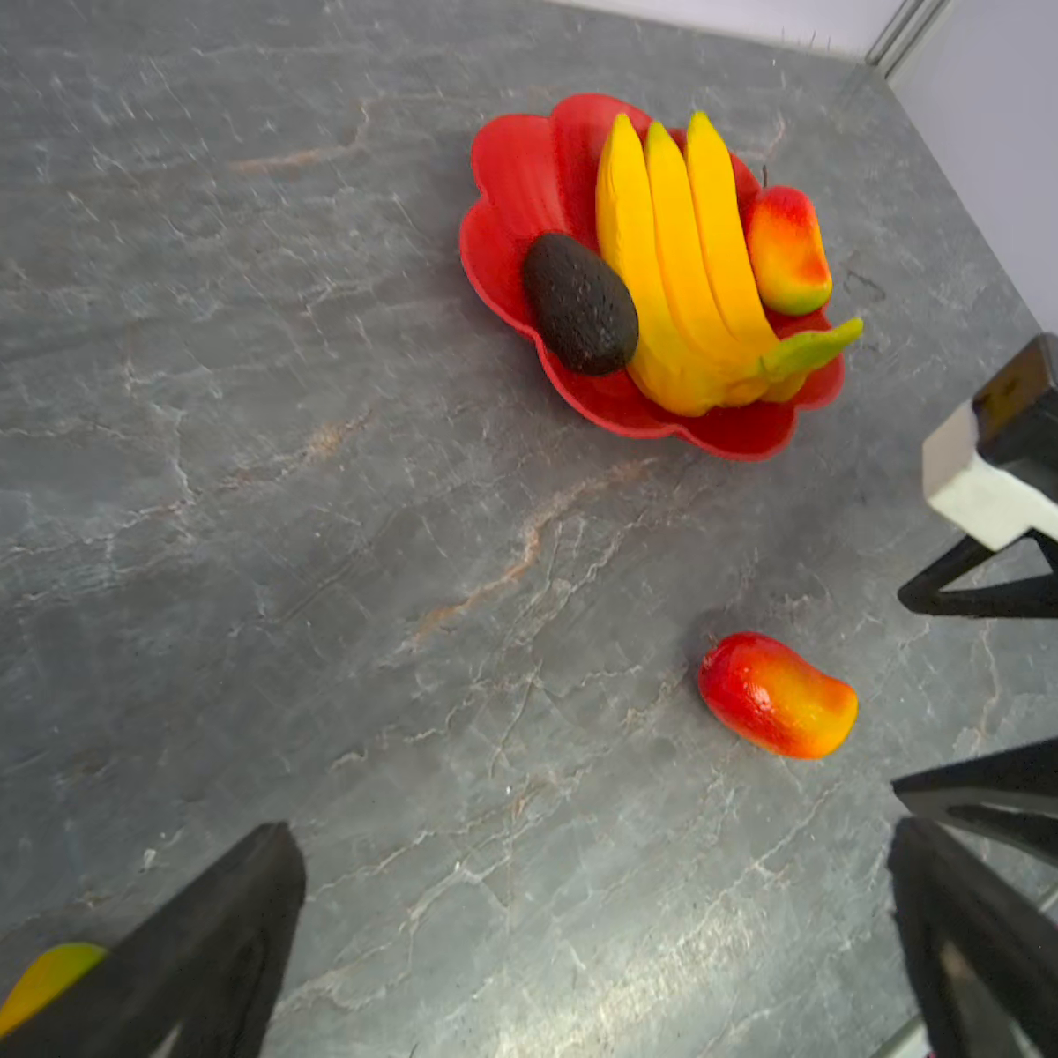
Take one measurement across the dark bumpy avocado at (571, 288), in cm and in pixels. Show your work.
True size: about 8.8 cm
Opposite edges: (545, 233), (612, 374)
Size in the image = sqrt((612 - 545)^2 + (374 - 233)^2) = 156 px
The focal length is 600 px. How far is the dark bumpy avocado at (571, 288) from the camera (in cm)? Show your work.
Distance from the camera = focal length * true size / size in the image = 600 * 8.8 / 156 = 33.8 cm
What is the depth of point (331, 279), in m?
0.332
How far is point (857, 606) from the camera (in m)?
0.380
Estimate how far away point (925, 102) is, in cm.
70.1
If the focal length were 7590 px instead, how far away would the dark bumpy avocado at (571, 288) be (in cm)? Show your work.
Distance from the camera = focal length * true size / size in the image = 7590 * 8.8 / 156 = 428.2 cm
